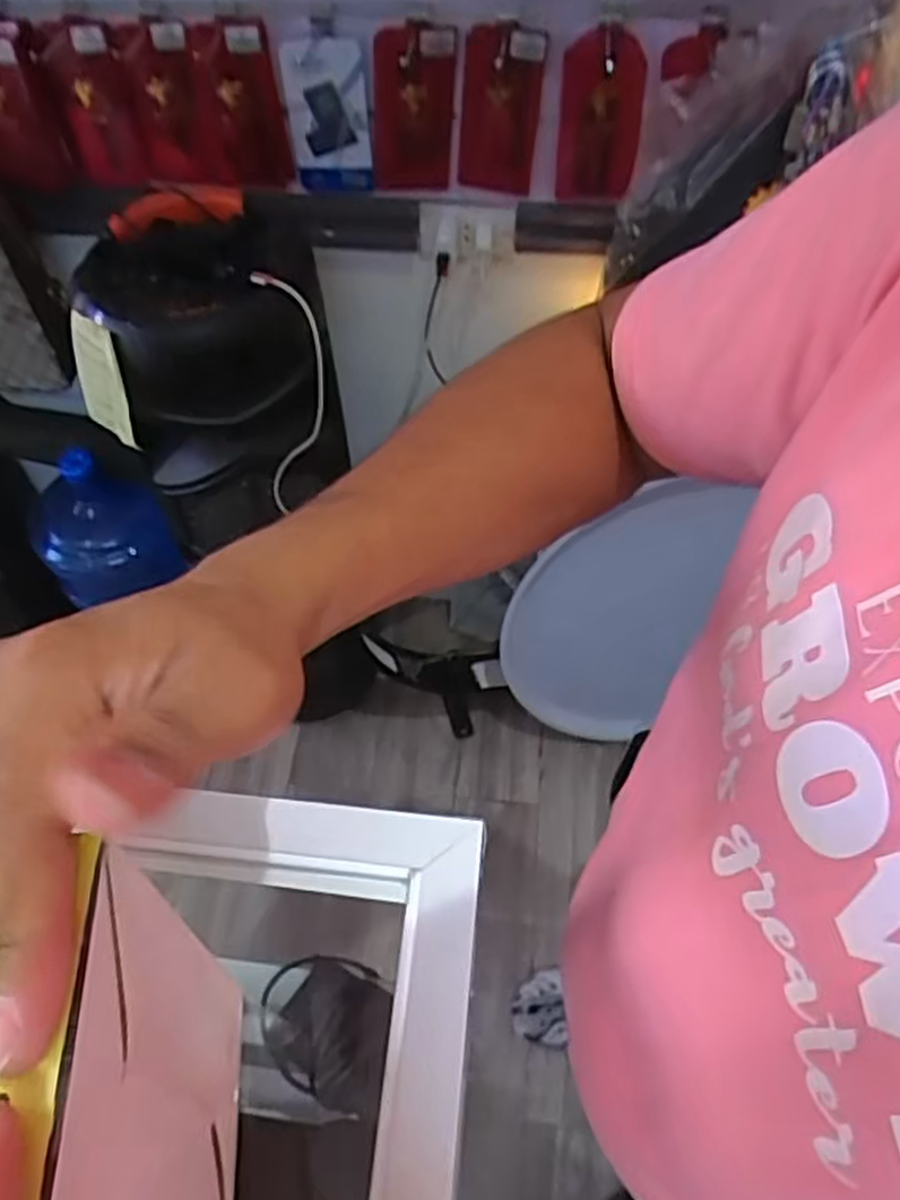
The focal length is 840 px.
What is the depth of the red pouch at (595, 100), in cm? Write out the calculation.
Endpoints: (608, 22), (596, 201)
True span: about 21.0 cm
Span in the image = sqrt((608 - 596)^2 + (201 - 22)^2) = 179 px
Depth = focal length * true span / span in the image = 840 * 21.0 / 179 = 98.5 cm
